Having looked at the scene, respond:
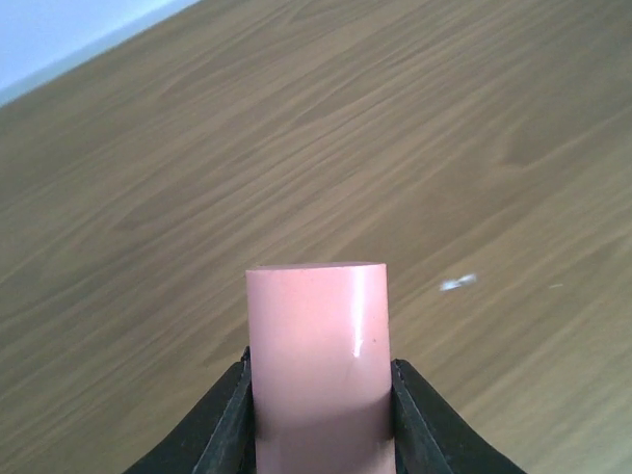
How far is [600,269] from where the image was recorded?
204mm

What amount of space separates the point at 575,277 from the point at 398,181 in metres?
0.103

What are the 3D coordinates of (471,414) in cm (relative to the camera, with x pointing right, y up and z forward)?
(7.1, -8.1, 18.3)

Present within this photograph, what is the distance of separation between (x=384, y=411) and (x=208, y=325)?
0.142m

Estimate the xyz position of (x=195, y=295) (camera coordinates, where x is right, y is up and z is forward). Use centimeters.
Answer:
(-6.2, -3.0, 21.0)

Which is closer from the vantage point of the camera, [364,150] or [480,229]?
[480,229]

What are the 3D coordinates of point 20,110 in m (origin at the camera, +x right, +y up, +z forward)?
(-0.189, 0.081, 0.261)

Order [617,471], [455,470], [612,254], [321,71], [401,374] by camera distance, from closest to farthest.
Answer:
1. [455,470]
2. [401,374]
3. [617,471]
4. [612,254]
5. [321,71]

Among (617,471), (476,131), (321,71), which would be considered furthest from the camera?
(321,71)

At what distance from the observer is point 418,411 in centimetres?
7.1

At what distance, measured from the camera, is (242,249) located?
21.8 centimetres

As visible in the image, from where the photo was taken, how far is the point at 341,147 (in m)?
0.239

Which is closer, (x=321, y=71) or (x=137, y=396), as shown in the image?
(x=137, y=396)

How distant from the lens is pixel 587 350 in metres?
0.190

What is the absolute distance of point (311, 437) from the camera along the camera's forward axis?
0.247 ft

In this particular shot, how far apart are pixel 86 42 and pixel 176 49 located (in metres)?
0.063

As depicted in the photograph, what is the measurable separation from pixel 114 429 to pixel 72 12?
0.833ft

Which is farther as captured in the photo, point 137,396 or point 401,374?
point 137,396

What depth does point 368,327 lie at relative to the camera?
7.9 cm

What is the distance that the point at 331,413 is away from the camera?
75 millimetres

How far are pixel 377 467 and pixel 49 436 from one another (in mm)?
182

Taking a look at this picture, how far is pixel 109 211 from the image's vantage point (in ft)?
0.757

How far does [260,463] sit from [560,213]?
0.677 feet
